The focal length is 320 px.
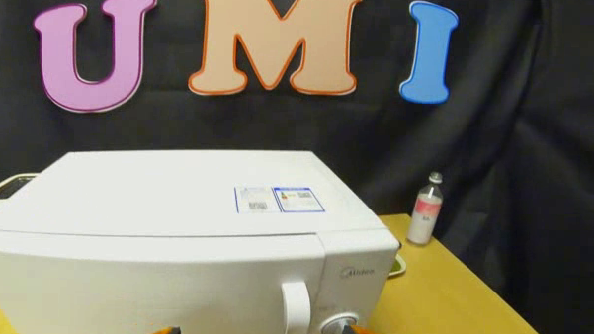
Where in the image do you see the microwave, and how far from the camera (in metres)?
(156,271), 0.195 metres

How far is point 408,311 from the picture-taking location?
43.4 centimetres

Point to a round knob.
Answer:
(339, 325)

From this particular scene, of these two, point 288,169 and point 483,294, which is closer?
point 288,169

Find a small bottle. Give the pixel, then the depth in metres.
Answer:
(426, 209), 0.599 metres

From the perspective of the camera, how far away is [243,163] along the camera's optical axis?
1.288ft

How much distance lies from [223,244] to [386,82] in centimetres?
56.3

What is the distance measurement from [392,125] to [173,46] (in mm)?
495

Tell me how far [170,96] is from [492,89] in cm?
75.6

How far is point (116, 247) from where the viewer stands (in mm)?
191

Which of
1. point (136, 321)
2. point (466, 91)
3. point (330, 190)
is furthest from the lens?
point (466, 91)

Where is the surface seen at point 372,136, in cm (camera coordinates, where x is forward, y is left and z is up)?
(67.7, -16.5, 7.7)

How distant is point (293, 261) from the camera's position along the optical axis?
8.50 inches

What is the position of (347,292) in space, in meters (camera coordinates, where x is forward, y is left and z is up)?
(0.240, -0.044, -0.117)

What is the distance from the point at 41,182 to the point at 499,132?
3.154 feet

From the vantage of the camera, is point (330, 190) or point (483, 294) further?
point (483, 294)

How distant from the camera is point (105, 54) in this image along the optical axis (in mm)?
536

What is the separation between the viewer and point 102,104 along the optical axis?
0.57 meters

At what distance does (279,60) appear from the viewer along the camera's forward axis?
58.3 cm

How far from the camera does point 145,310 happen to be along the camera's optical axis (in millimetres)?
204
